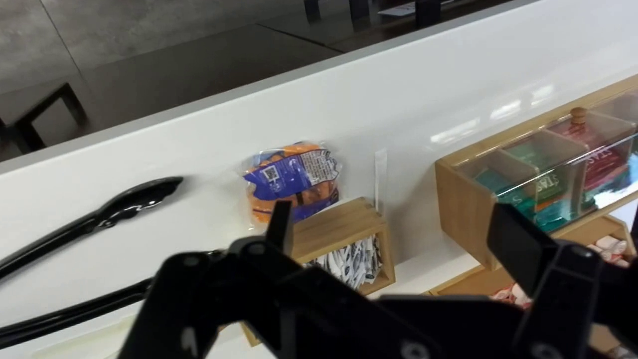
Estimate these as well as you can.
Please report the distance between the lens and the spot at x=263, y=23. -> 98.8 cm
Would the spot at x=610, y=104 be more than 100 cm from the camera in this shot? (yes/no) -> No
Which is farther from the spot the photo was taken from, the spot at x=91, y=153 or the spot at x=113, y=331? -> The spot at x=113, y=331
Say whether the spot at x=517, y=21 is located less than 95 cm from the camera that shot this. (yes/no) -> Yes
